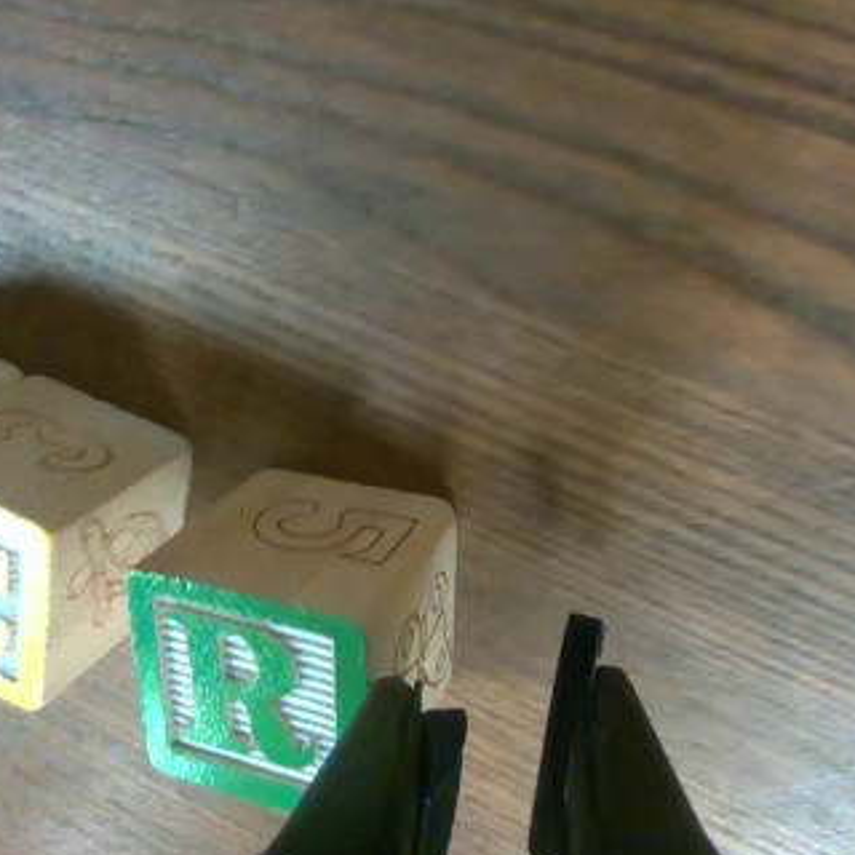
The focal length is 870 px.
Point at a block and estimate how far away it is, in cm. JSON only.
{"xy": [295, 594], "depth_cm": 9.5}
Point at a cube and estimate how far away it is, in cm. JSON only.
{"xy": [20, 490], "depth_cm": 10.5}
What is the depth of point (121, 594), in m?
0.121
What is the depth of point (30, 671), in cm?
11.0
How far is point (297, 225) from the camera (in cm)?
10.9
